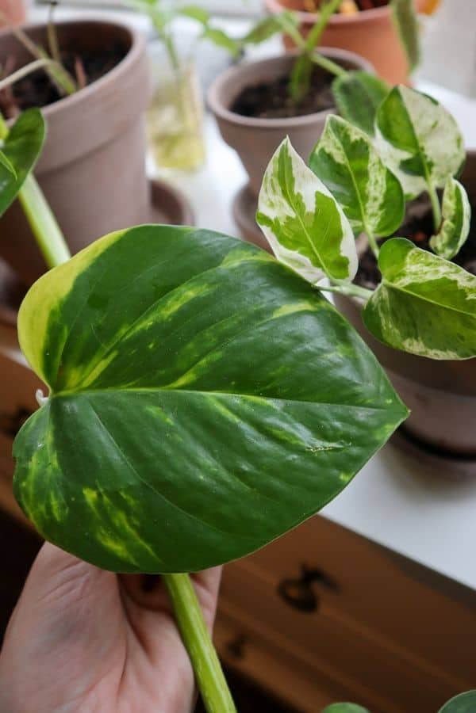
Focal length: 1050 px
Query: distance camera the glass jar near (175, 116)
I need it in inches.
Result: 33.7 in.
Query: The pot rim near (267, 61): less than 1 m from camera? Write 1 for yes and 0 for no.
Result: 1
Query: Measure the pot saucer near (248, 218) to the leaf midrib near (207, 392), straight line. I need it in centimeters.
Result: 32.5 cm.
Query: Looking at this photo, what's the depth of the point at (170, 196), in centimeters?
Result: 79.3 cm.
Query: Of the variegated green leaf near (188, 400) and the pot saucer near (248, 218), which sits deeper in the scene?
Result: The pot saucer.
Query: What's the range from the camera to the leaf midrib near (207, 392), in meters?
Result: 0.461 m.
